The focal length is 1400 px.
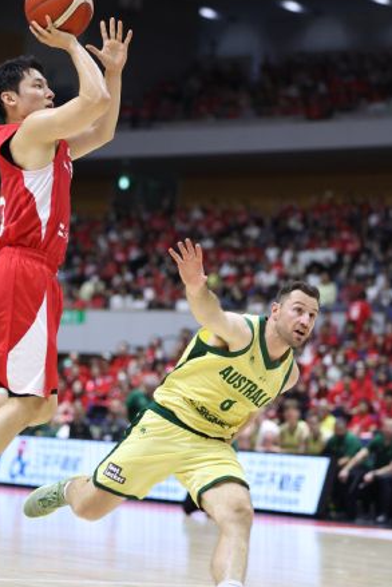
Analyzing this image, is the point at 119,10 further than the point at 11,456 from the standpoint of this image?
Yes

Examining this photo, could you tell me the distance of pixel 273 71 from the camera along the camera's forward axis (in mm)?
39528

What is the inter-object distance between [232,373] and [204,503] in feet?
2.25

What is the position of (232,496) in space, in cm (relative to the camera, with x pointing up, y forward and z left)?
(-103, 713, -18)

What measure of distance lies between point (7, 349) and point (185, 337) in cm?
1831

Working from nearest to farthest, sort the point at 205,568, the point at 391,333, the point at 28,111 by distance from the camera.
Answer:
1. the point at 28,111
2. the point at 205,568
3. the point at 391,333

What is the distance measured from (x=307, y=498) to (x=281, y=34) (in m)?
25.5

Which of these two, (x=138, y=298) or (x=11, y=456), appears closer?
(x=11, y=456)

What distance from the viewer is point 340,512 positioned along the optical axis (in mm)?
18511

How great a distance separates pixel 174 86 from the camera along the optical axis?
4073cm

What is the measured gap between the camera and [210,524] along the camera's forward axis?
1651 centimetres

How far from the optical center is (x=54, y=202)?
7.17 meters

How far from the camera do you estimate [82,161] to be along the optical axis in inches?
1495

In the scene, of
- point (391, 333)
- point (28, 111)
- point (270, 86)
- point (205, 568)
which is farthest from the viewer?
point (270, 86)

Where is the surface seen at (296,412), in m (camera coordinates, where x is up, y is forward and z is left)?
(-1.60, 18.94, -1.35)

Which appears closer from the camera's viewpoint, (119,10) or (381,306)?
(381,306)

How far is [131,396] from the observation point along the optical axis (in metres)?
21.2

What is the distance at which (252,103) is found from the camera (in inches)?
1486

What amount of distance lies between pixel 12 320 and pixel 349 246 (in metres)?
24.6

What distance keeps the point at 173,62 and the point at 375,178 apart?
8633 mm

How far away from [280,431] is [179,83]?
24.1 m

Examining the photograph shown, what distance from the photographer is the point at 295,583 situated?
33.5 ft

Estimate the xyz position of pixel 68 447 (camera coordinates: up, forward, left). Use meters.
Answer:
(-2.21, 20.16, 1.83)
